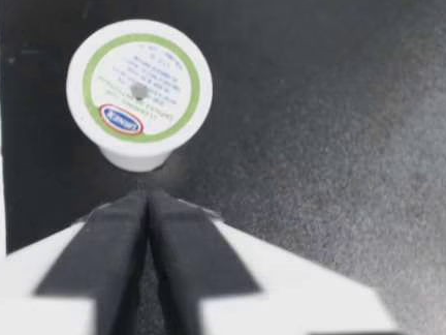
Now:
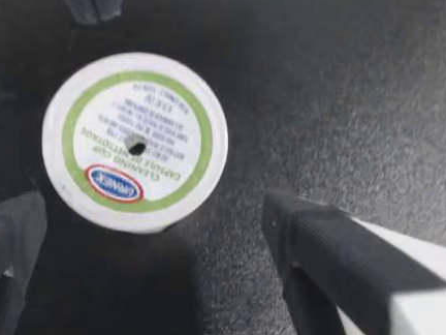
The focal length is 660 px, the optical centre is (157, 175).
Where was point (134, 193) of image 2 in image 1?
[136, 128]
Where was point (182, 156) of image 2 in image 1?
[175, 102]
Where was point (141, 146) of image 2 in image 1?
[144, 92]
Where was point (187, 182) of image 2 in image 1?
[178, 122]
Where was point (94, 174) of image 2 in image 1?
[106, 111]
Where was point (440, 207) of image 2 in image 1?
[375, 168]
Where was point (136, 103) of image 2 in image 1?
[142, 59]
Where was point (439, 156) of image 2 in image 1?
[377, 128]
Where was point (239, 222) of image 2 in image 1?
[214, 168]
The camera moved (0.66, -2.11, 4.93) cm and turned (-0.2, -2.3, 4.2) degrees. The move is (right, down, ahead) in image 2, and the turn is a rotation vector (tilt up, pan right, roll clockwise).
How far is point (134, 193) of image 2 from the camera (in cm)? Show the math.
In image 1: (136, 128)
Lens distortion: small
With the camera's turn undone = (136, 128) rotated by (0.2, 2.3, -4.2) degrees = (159, 126)
Disparity in y = 126 − 193 = -67 px
Pixels from centre = 126 − 175 = -49 px
Depth = (focal length × move down − pixels from centre × move ahead) ÷ disparity = (660 × (-2.11) − (-49) × 4.93) ÷ (-67) = (-1392.6 − (-241.57)) ÷ (-67) = -1151.03 ÷ (-67) = 17.2 cm
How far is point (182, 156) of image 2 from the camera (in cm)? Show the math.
In image 1: (175, 102)
Lens distortion: small
With the camera's turn undone = (175, 102) rotated by (0.2, 2.3, -4.2) degrees = (196, 97)
Disparity in y = 97 − 156 = -59 px
Pixels from centre = 97 − 175 = -78 px
Depth = (focal length × move down − pixels from centre × move ahead) ÷ disparity = (660 × (-2.11) − (-78) × 4.93) ÷ (-59) = (-1392.6 − (-384.54)) ÷ (-59) = -1008.06 ÷ (-59) = 17.1 cm
